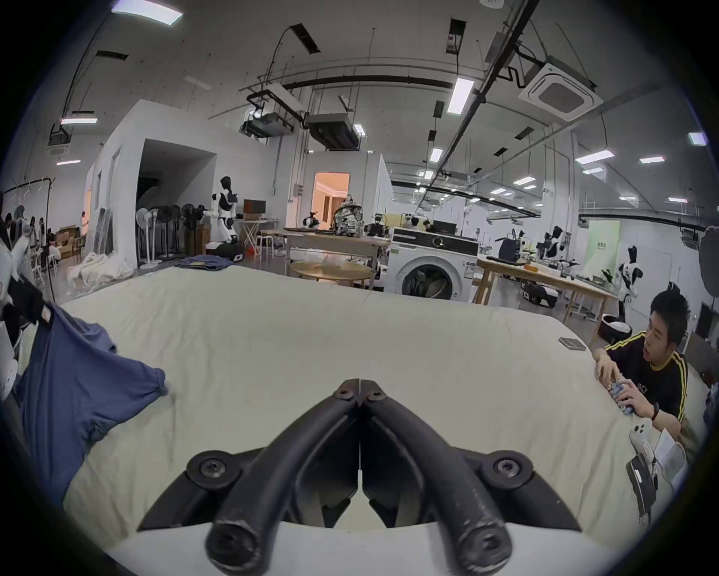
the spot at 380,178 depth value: 6.19m.
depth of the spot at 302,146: 5.44m.
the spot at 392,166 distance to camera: 7.97m.
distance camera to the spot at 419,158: 7.55m.
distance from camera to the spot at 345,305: 0.72m.
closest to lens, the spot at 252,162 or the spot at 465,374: The spot at 465,374.
